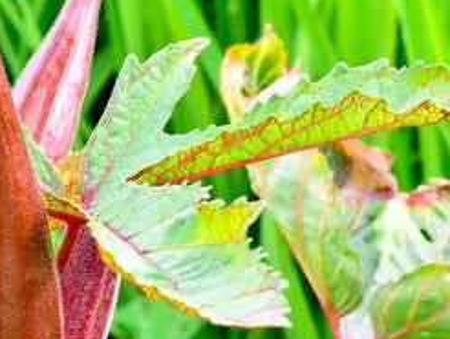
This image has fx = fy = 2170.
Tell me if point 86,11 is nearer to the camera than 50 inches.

Yes.

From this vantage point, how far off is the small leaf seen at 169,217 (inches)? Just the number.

17.9

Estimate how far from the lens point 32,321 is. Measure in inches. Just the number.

18.3

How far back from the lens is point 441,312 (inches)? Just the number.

23.1

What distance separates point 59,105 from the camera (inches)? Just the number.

20.3

